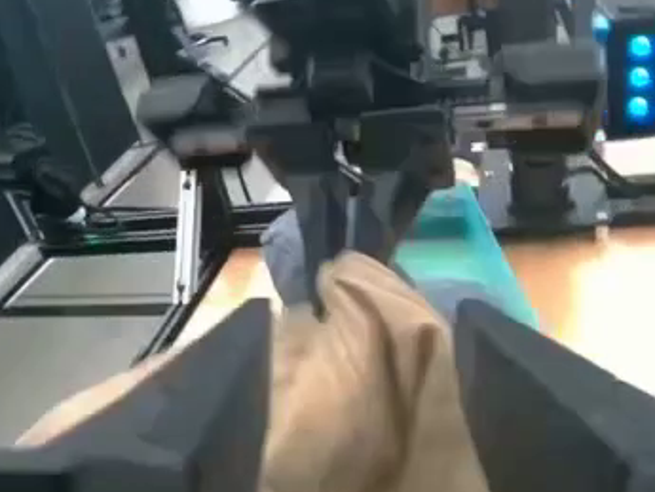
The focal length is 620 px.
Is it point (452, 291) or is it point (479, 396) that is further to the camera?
point (452, 291)

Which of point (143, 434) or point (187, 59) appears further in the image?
point (187, 59)

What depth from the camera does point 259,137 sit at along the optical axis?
248 mm

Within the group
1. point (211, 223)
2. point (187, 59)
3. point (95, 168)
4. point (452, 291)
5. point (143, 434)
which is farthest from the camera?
point (95, 168)

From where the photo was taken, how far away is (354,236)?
9.37 inches

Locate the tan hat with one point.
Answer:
(352, 399)

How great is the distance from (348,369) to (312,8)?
0.120 m

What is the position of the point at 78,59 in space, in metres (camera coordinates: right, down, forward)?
(-1.333, -0.997, 3.217)

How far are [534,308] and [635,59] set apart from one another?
214.8 cm

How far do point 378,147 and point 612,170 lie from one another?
0.487 m

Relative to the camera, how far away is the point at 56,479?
0.035m

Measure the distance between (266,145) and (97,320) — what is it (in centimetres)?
213.6

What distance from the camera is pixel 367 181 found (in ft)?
0.787

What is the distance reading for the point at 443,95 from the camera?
24.1 cm

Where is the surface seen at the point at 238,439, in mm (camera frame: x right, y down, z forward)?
(-12, 25, 79)

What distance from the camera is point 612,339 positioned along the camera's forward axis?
1.641 ft

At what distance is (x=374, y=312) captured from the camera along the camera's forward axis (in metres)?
0.176

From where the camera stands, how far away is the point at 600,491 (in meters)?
0.065
